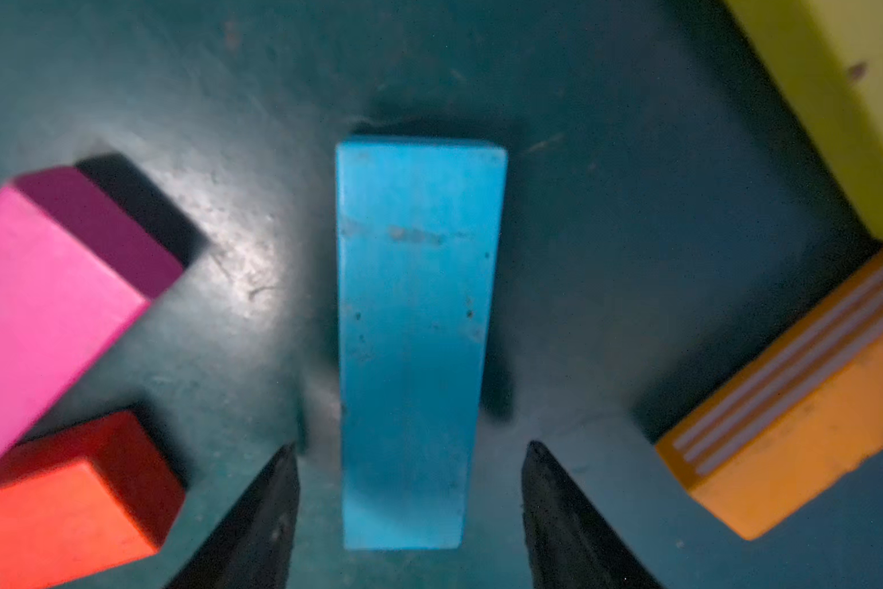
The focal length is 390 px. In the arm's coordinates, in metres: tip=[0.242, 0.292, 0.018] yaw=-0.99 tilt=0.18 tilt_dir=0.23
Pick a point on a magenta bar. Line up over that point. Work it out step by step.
Magenta bar: at (53, 272)
Going straight down, the gripper lands at: (403, 481)
Offset right in the image ≈ -0.063 m
Offset up in the image ≈ 0.053 m
Image right, in the arm's axes = (cos(yaw), sin(yaw)) = (cos(-0.99), sin(-0.99)) = (0.549, -0.836)
Image up, in the arm's axes = (-sin(yaw), cos(yaw)) = (0.836, 0.549)
Move = offset right * image right + offset up * image up = -0.063 * (0.549, -0.836) + 0.053 * (0.836, 0.549) = (0.010, 0.082) m
Target = tip + move = (0.242, 0.292) + (0.010, 0.082) = (0.252, 0.374) m
Length of the move = sqrt(0.010^2 + 0.082^2) = 0.083 m
Lined up to begin with (within 0.02 m)? 0.083 >= 0.02, so no
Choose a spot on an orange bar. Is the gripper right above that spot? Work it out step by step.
Orange bar: at (71, 509)
Going straight down, the gripper lands at: (403, 481)
Offset right in the image ≈ -0.073 m
Offset up in the image ≈ 0.001 m
Image right, in the arm's axes = (cos(yaw), sin(yaw)) = (cos(-0.99), sin(-0.99)) = (0.549, -0.836)
Image up, in the arm's axes = (-sin(yaw), cos(yaw)) = (0.836, 0.549)
Move = offset right * image right + offset up * image up = -0.073 * (0.549, -0.836) + 0.001 * (0.836, 0.549) = (-0.039, 0.062) m
Target = tip + move = (0.242, 0.292) + (-0.039, 0.062) = (0.203, 0.354) m
Length of the move = sqrt((-0.039)^2 + 0.062^2) = 0.073 m
Lined up (within 0.02 m)? 0.073 >= 0.02, so no
